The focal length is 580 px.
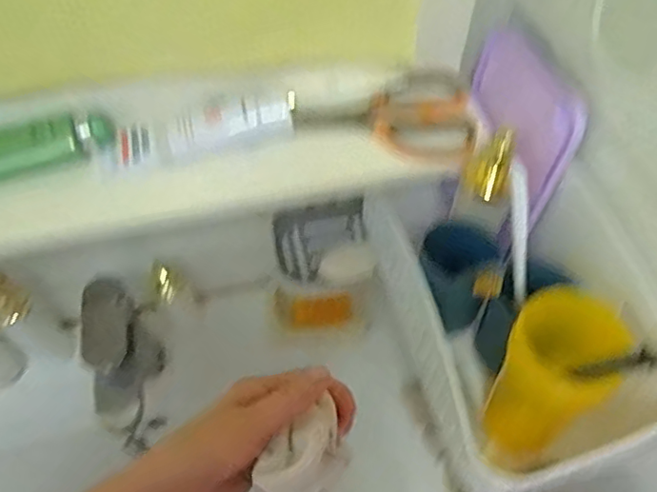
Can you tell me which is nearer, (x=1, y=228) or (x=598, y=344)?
(x=598, y=344)

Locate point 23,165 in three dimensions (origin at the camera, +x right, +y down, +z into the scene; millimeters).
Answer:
(-234, -62, 457)

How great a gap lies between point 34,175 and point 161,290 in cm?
20.4

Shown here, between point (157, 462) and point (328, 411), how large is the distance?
0.100 metres

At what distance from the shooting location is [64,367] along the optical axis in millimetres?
693

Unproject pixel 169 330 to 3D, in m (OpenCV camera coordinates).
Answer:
(-0.195, 0.104, 0.721)

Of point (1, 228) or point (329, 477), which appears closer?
point (329, 477)

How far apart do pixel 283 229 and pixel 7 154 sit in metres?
0.288

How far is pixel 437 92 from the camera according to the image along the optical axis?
50.9 centimetres

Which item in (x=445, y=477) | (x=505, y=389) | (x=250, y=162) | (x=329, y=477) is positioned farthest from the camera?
(x=445, y=477)

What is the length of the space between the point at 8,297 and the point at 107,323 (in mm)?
102

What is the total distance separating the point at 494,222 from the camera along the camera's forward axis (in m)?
0.477

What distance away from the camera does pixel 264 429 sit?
0.327m

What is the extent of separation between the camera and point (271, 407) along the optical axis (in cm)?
33.1

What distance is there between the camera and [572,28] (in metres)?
0.408

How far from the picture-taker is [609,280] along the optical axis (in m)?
0.426

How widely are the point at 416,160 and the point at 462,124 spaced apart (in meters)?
0.055

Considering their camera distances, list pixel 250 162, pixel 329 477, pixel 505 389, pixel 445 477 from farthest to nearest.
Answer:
pixel 445 477 → pixel 250 162 → pixel 505 389 → pixel 329 477

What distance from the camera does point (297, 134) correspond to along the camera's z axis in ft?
1.592

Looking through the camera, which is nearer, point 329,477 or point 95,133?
point 329,477

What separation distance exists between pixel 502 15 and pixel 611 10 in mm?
115

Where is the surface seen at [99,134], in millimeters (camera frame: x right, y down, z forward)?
(-179, -87, 464)

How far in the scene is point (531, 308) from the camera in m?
0.382
